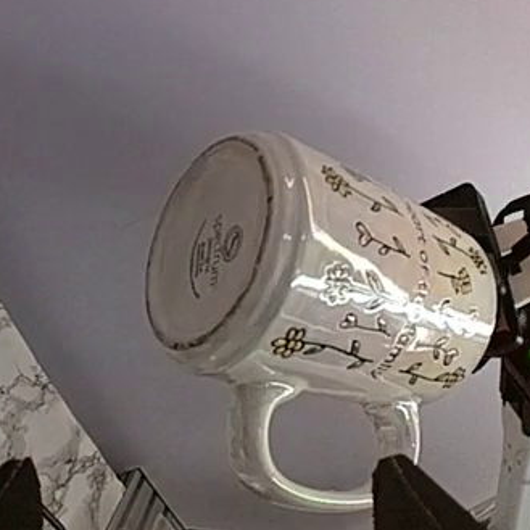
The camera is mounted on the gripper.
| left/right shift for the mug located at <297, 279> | Right by 0.024 meters. |
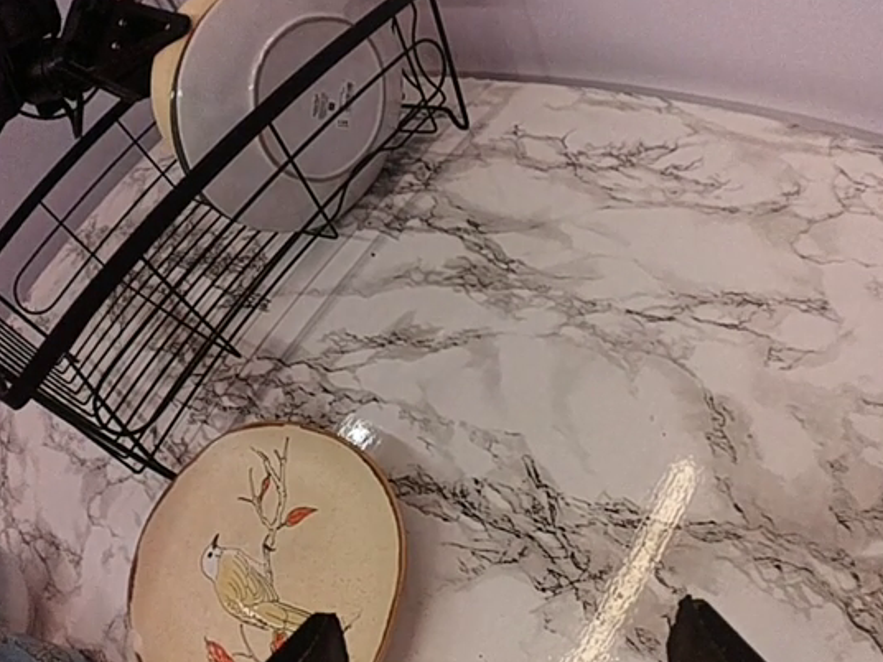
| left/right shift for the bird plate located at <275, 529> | Left by 0.132 meters. |
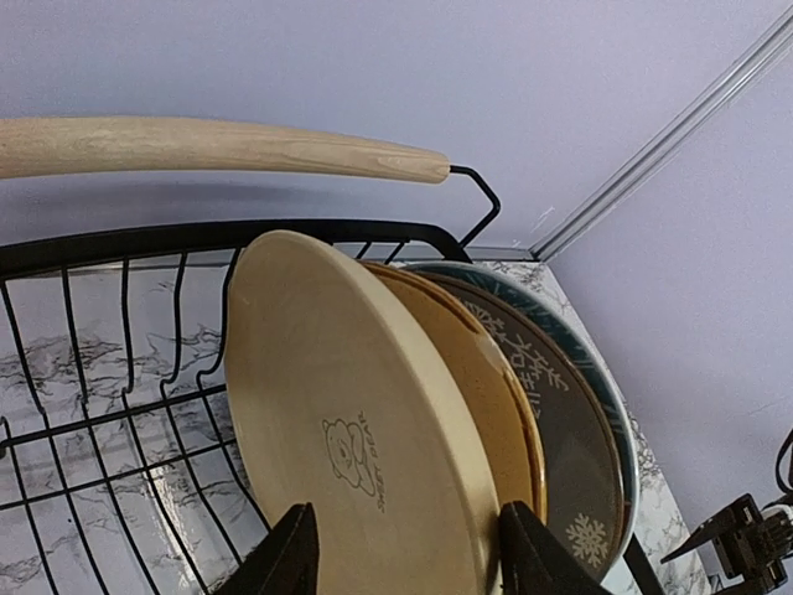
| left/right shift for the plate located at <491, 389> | Right by 0.026 meters. |
